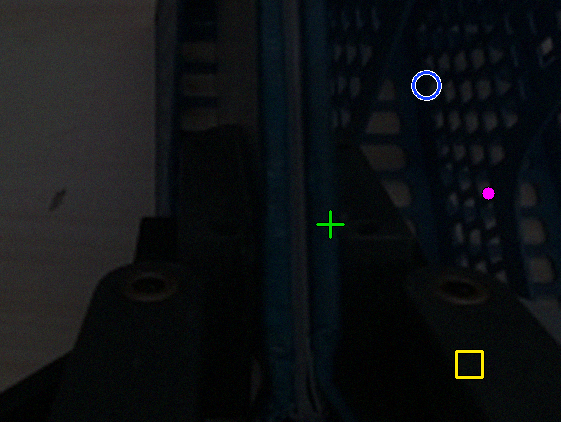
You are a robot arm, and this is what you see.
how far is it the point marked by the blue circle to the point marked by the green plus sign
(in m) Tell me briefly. 0.362 metres
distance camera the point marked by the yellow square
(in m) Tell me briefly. 0.066 metres.
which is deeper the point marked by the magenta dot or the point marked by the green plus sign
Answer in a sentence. I think the point marked by the magenta dot.
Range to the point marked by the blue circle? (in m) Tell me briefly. Approximately 0.425 metres.
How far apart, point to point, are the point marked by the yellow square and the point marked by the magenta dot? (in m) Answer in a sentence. They're about 0.303 metres apart.
